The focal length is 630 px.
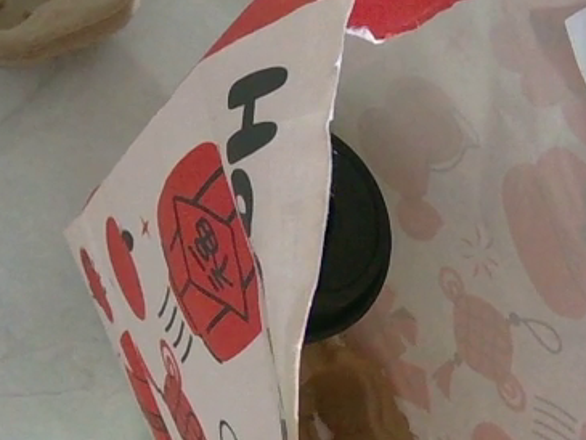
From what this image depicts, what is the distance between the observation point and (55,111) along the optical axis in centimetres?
35.2

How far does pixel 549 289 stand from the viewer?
0.689ft

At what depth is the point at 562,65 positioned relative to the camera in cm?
18.3

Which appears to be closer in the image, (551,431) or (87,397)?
(551,431)

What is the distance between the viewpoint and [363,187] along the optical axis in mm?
236

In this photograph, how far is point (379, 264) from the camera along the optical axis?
0.229m

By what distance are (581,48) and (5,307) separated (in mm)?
288

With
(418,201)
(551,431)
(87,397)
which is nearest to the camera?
(551,431)

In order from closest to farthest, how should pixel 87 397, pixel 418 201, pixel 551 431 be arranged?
pixel 551 431 < pixel 418 201 < pixel 87 397

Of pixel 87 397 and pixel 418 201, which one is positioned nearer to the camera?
pixel 418 201

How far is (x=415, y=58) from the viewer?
21.7 cm

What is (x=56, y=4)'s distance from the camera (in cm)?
30.6

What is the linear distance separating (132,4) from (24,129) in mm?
91

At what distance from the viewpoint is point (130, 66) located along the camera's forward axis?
1.214ft

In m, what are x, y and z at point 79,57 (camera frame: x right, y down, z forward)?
(-0.121, -0.092, 0.363)

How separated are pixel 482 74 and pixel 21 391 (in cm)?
26.6

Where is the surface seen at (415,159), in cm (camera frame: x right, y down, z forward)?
(4.6, -2.2, 23.9)

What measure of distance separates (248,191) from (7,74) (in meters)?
0.296

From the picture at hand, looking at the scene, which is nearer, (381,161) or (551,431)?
(551,431)

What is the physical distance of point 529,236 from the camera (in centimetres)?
21.2

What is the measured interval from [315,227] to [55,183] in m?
0.289

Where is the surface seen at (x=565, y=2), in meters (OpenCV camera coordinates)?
(0.074, -0.059, 0.172)

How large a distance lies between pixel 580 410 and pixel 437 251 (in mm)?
78
